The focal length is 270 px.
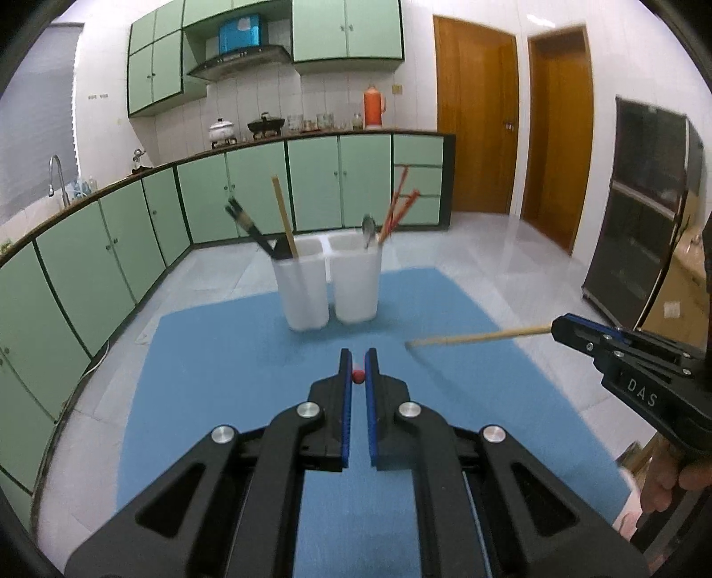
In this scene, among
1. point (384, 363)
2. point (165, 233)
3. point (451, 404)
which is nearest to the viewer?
point (451, 404)

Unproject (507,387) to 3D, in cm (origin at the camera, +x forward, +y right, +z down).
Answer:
(29.2, 18.9, 12.1)

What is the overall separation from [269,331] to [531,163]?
279.3cm

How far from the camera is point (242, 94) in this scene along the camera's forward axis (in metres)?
1.767

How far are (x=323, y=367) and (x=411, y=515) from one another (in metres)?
0.210

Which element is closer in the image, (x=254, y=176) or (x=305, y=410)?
(x=305, y=410)

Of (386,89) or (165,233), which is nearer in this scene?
(165,233)

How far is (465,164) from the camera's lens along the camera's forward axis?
2.240 m

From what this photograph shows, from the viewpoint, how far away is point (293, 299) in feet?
1.200

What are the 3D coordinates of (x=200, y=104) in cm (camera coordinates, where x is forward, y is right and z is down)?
(174.9, -144.4, -171.8)

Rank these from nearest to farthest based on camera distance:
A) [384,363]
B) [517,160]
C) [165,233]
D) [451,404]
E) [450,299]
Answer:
[451,404] < [384,363] < [450,299] < [165,233] < [517,160]

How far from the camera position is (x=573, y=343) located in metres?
0.131

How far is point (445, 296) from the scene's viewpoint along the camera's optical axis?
0.464 meters

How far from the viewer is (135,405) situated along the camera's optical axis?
0.264 metres

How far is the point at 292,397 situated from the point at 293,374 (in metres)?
0.037

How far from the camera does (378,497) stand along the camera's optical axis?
0.652 ft

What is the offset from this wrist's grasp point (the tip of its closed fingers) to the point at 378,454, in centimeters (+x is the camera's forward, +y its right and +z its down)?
(-6.5, 0.6, 0.9)

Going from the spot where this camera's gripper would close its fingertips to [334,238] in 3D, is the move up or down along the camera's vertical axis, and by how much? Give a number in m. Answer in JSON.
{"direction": "up", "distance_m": 0.112}

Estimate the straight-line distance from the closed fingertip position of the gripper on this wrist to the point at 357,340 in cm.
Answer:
25.2

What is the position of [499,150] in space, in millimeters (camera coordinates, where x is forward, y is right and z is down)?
(2147, 1384, -1382)

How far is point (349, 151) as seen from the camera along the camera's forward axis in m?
1.681

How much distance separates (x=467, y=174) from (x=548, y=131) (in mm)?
1024

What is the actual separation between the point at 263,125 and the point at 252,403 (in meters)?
2.051

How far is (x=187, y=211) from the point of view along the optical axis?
1816 millimetres

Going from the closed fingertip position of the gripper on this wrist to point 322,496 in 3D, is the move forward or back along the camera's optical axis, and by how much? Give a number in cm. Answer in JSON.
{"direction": "forward", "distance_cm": 7.0}

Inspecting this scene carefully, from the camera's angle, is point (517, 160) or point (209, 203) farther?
point (517, 160)

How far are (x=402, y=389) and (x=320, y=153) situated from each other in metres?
1.878
